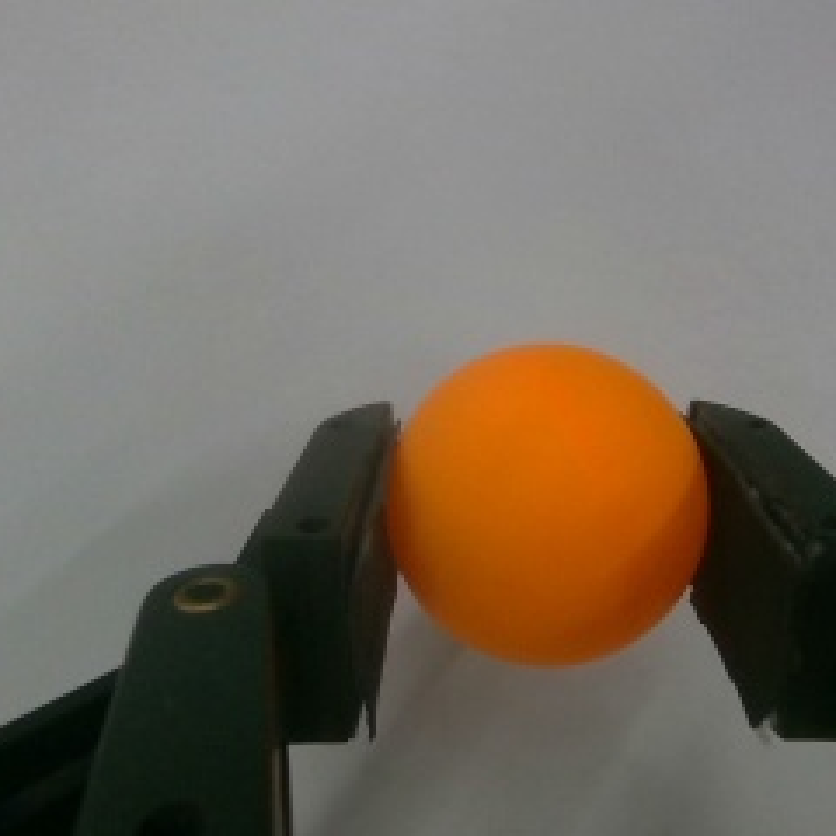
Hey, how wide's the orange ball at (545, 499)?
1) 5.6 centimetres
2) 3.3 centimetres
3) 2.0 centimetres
2

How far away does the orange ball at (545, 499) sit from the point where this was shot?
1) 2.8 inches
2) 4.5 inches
1

